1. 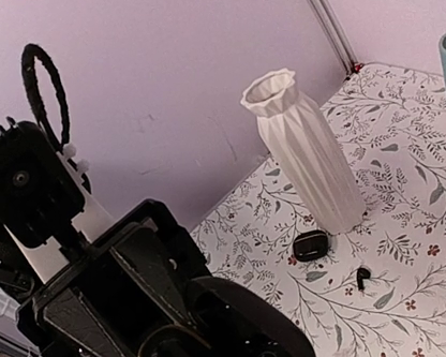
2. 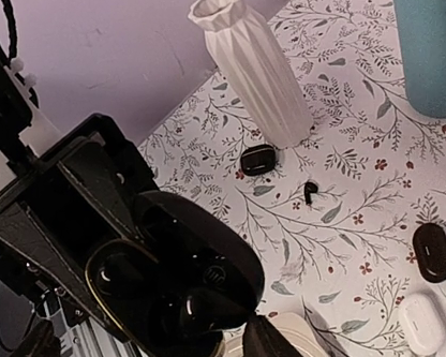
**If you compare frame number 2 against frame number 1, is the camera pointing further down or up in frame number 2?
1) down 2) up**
1

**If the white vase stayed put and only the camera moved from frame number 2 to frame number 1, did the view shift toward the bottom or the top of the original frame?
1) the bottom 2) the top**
2

